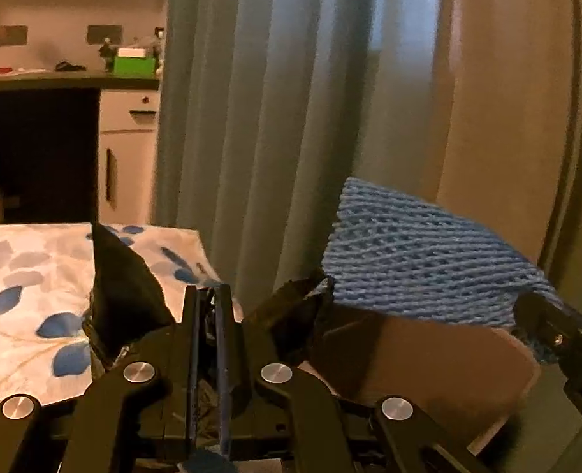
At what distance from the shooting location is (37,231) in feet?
1.26

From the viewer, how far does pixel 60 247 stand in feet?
1.22

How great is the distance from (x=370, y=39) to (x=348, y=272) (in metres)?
0.56

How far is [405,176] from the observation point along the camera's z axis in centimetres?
61.8

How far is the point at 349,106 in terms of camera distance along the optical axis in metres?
0.68

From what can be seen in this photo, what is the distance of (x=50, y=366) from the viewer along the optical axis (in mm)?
227

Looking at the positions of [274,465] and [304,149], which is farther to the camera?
[304,149]

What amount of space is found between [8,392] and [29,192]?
4.622 ft

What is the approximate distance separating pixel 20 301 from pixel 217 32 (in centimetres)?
83.6

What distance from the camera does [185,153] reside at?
1104 mm

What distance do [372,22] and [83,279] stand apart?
62.5 centimetres

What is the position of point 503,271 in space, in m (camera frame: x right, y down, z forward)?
(0.125, 0.022, 0.200)

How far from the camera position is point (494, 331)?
393 millimetres

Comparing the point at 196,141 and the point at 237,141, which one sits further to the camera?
the point at 196,141

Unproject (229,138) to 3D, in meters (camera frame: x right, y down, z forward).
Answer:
(-0.144, -0.233, 0.895)

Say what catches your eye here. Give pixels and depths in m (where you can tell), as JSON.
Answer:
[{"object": "blue net", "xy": [417, 269]}, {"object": "crumpled black plastic bag", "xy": [127, 292]}, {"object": "bin", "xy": [436, 371], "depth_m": 0.454}, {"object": "grey-blue curtain", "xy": [276, 53], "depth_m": 0.711}]

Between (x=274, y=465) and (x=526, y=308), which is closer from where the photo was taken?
(x=526, y=308)

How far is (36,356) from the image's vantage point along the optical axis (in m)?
0.23
